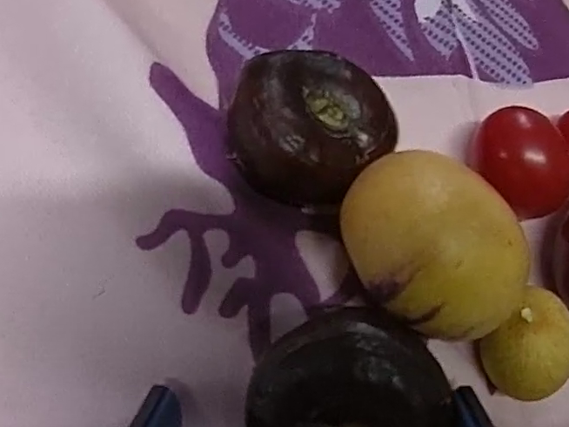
Sweeping the gripper from the image's left edge toward its right edge, which object does it meet first, the dark purple fruit at pixel 307,118 or the big yellow fruit at pixel 438,248?
[A] the dark purple fruit
[B] the big yellow fruit
Answer:
A
From the camera's view, to catch the big yellow fruit at pixel 438,248 before it topples sideways into the dark purple fruit at pixel 307,118, put the support on its right or left side?
[A] right
[B] left
Answer:
B
